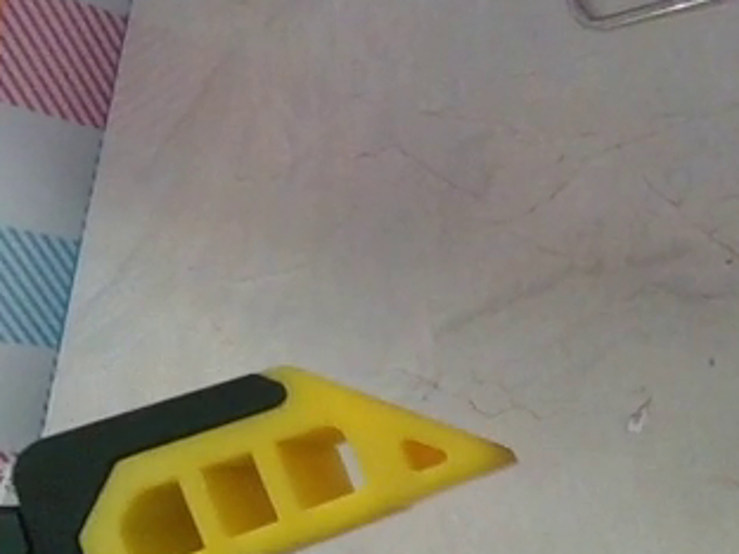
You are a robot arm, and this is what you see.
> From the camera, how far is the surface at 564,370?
It's 0.282 metres away.
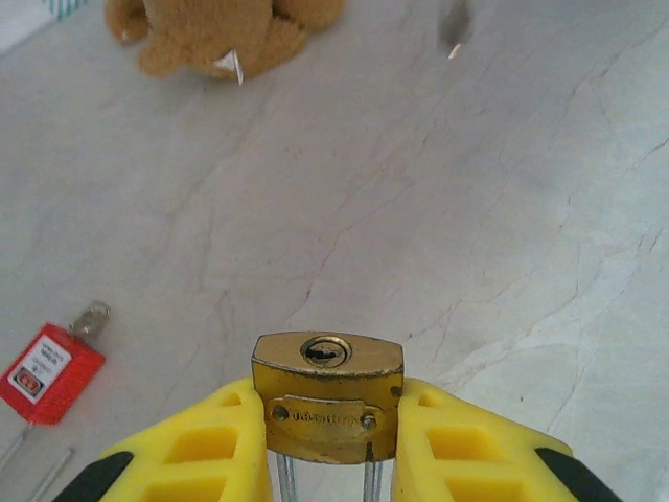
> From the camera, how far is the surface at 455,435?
It's 0.071 metres away.
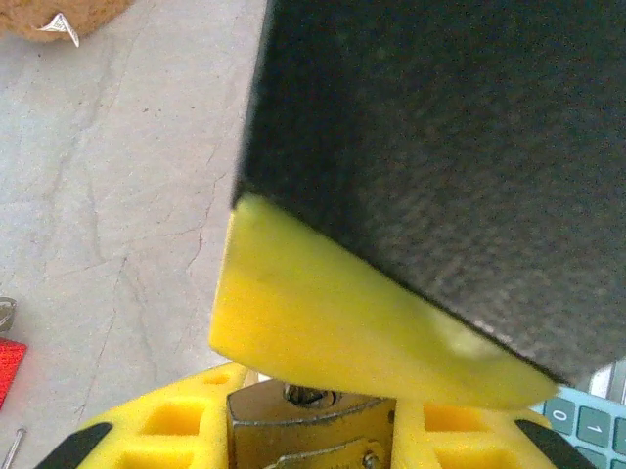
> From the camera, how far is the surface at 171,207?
It's 0.277 metres away.
